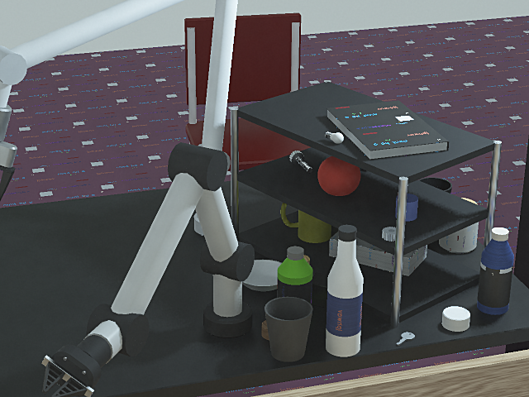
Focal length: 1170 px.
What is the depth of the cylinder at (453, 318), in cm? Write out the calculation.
True span ≈ 4.8 cm
Endpoints: (442, 318), (469, 318)
Apparent span = 469 - 442 = 27 px
Depth = focal length * true span / apparent span = 1170 * 4.8 / 27 = 208.0 cm
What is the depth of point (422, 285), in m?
2.22
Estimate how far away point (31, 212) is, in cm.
252.6
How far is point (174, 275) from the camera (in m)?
2.28
